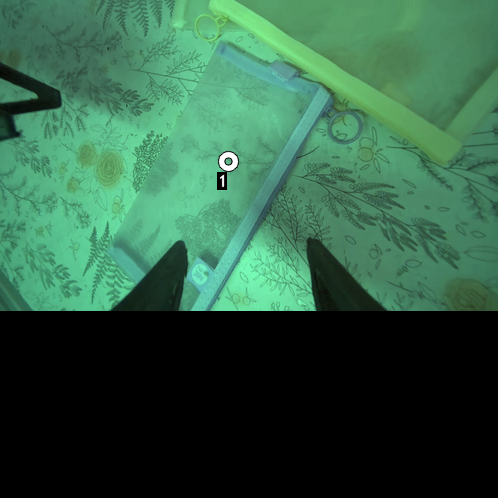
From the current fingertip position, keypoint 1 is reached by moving 0.018 m left, 0.007 m up and 0.082 m forward.
